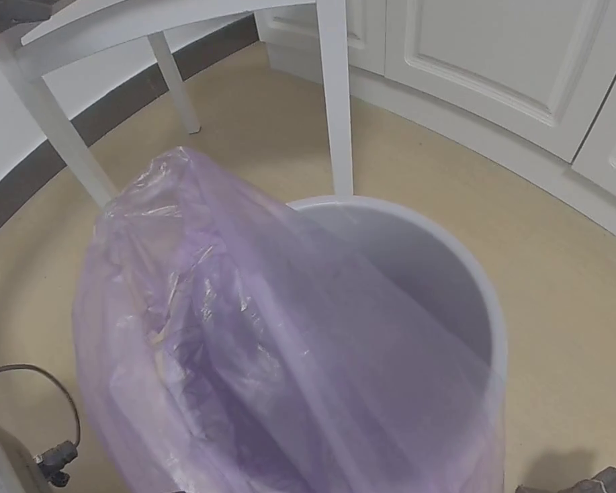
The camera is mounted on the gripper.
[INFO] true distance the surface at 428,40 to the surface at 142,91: 0.754 metres.
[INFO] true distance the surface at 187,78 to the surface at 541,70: 0.940 metres.
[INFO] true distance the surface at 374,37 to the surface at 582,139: 0.422 metres.
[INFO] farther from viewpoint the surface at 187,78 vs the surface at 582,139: The surface at 187,78.
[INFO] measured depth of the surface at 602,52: 0.358 metres.
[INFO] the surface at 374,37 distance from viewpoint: 0.648 metres.
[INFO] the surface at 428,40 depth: 0.571 metres.
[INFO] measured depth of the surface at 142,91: 0.924 metres.
